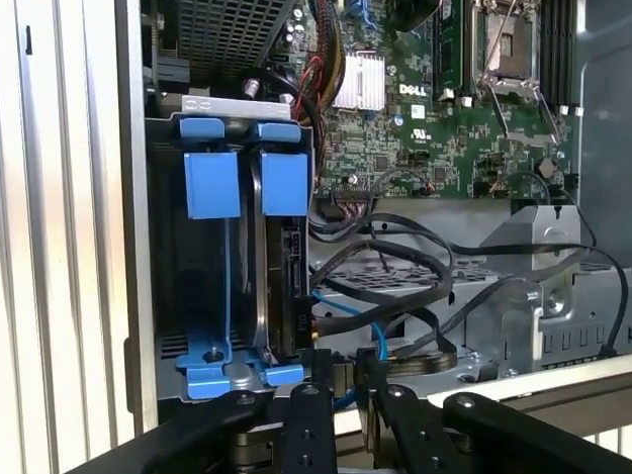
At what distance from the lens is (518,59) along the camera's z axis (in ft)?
1.242

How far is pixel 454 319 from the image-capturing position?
25.6cm

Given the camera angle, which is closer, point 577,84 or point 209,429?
point 209,429

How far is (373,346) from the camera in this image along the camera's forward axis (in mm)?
249

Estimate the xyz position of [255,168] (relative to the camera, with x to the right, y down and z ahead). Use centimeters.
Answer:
(-2.6, -3.0, 17.4)

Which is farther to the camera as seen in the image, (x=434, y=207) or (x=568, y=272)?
(x=434, y=207)

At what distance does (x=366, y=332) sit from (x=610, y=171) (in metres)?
0.318

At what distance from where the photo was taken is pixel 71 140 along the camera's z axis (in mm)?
282

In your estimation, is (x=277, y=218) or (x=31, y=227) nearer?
(x=277, y=218)

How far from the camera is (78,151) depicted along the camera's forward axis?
28.4cm

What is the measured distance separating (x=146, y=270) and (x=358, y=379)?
8.6 cm

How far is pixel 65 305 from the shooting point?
0.283m

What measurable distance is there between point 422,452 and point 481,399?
0.114 feet

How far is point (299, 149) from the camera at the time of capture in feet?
0.573

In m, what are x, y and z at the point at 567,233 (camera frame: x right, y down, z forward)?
(0.190, -0.002, 0.302)

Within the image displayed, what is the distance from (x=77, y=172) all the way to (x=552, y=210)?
34.9 centimetres

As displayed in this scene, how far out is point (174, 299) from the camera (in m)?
0.291
